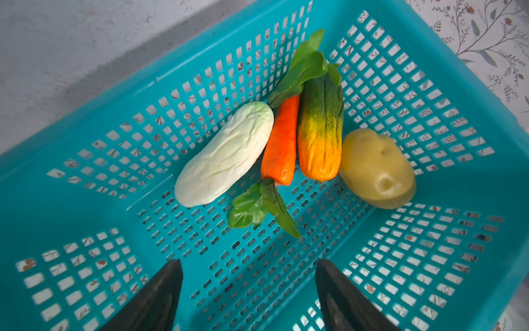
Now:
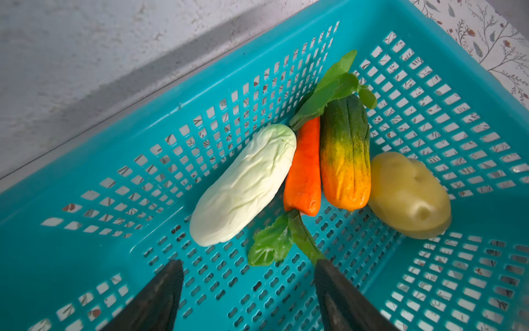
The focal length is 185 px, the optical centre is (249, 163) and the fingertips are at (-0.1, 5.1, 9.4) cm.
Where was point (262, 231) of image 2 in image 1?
[239, 196]
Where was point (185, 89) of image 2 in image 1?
[160, 65]
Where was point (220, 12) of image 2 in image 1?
out of view
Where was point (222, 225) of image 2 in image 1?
[200, 188]
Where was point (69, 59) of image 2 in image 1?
[67, 40]
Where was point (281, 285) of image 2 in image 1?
[257, 245]
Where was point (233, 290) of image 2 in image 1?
[215, 247]
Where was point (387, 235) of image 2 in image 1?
[359, 207]
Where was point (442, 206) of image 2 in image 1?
[405, 177]
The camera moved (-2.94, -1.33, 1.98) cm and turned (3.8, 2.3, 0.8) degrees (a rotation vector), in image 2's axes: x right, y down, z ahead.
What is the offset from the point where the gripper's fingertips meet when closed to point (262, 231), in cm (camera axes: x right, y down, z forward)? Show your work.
Match in image 1: (239, 196)
Lens distortion: small
Corrected for the turn = (239, 196) rotated by (-3.8, -2.3, -0.8) degrees = (232, 209)
Disparity in x = 232 - 262 = -30 px
Pixels from centre = 232 - 249 = -17 px
Depth = (focal length * move right - pixels from centre * move ahead) / disparity = (185 * (-2.94) - (-17) * 1.98) / (-30) = (-543.9 - (-33.66)) / (-30) = -510.24 / (-30) = 17.0 cm
Right of the camera ≈ 1.2 cm
Down from the camera ≈ 5.8 cm
From the fingertips = (right, down, depth) - fingertips = (1.2, 5.8, 17.0) - (-0.1, 5.1, 9.4) = (1.3, 0.7, 7.6) cm
Is that point where the fingertips would close? no
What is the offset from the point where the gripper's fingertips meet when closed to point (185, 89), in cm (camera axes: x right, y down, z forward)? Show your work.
Match in image 1: (160, 65)
Lens distortion: small
Corrected for the turn = (160, 65) rotated by (-3.8, -2.3, -0.8) degrees = (152, 80)
Disparity in x = 152 - 185 = -33 px
Pixels from centre = 152 - 249 = -97 px
Depth = (focal length * move right - pixels from centre * move ahead) / disparity = (185 * (-2.94) - (-97) * 1.98) / (-33) = (-543.9 - (-192.06)) / (-33) = -351.84 / (-33) = 10.7 cm
Right of the camera ≈ -3.7 cm
Down from the camera ≈ -4.0 cm
From the fingertips = (right, down, depth) - fingertips = (-3.7, -4.0, 10.7) - (-0.1, 5.1, 9.4) = (-3.6, -9.1, 1.3) cm
Is that point where the fingertips would close? no
